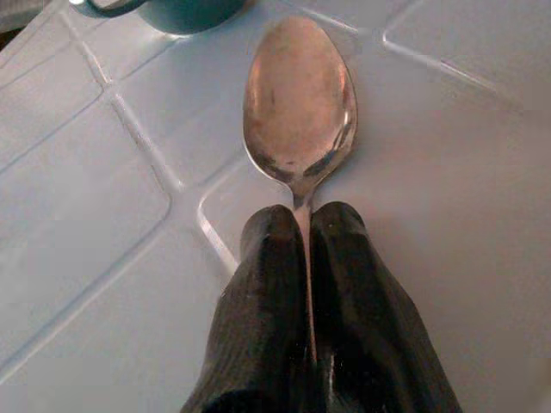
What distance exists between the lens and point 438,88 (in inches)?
4.72

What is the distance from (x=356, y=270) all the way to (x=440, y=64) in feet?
0.31

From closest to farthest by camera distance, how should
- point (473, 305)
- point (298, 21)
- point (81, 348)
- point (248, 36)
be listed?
point (473, 305) → point (81, 348) → point (298, 21) → point (248, 36)

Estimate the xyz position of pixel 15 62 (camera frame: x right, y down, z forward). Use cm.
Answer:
(-18.6, -10.1, 25.2)

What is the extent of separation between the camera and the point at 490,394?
0.234 feet

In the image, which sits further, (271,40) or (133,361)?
(271,40)

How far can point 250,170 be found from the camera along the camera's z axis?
121 mm

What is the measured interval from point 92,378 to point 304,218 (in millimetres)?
76

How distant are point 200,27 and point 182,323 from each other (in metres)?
0.15

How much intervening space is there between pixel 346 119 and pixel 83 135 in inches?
4.91

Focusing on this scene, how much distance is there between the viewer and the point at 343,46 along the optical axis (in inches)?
5.58

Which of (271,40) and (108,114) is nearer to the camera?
(271,40)

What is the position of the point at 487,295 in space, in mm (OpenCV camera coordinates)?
(51, 22, 82)

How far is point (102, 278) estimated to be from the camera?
0.12 meters

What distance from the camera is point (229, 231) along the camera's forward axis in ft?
0.36

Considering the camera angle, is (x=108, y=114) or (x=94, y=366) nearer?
(x=94, y=366)

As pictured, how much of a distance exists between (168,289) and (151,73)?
0.12 metres

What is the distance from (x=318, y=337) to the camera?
7.4 centimetres

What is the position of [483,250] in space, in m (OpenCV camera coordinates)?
(0.054, 0.013, 0.089)

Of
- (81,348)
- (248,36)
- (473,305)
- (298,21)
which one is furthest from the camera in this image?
(248,36)

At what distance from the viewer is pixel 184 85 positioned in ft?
0.53

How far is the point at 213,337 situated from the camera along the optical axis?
0.202ft

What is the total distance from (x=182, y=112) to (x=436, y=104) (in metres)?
0.10
